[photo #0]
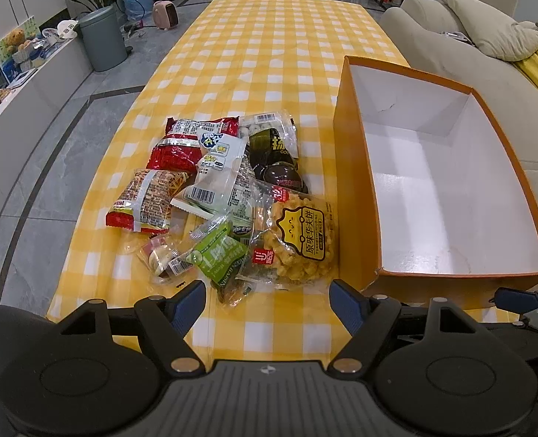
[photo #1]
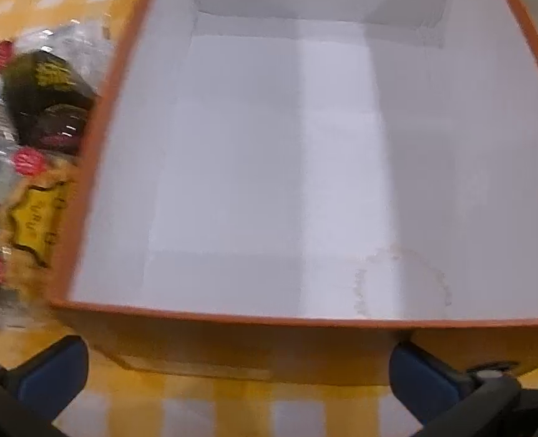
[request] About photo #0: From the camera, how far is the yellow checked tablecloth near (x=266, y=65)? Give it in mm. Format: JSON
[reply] {"estimate_mm": 492}
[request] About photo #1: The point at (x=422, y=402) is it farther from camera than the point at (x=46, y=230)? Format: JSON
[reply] {"estimate": false}
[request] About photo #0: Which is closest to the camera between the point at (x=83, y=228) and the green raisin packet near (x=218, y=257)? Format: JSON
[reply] {"estimate": "green raisin packet near (x=218, y=257)"}
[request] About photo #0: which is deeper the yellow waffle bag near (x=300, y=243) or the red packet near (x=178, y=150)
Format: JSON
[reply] {"estimate": "red packet"}
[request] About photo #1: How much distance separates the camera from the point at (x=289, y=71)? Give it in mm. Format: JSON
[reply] {"estimate_mm": 333}
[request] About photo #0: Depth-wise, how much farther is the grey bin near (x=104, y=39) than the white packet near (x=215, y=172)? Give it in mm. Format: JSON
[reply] {"estimate_mm": 858}
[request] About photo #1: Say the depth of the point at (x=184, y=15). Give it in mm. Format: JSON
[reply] {"estimate_mm": 317}
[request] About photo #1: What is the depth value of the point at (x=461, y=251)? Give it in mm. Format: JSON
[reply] {"estimate_mm": 270}
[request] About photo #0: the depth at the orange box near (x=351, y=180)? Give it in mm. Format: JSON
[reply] {"estimate_mm": 267}
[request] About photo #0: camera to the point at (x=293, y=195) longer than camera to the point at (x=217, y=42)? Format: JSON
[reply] {"estimate": false}
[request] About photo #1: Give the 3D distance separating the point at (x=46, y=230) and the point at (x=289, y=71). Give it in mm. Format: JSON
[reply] {"estimate_mm": 203}
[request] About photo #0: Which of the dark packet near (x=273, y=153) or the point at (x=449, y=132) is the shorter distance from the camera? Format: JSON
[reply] {"estimate": "dark packet near (x=273, y=153)"}
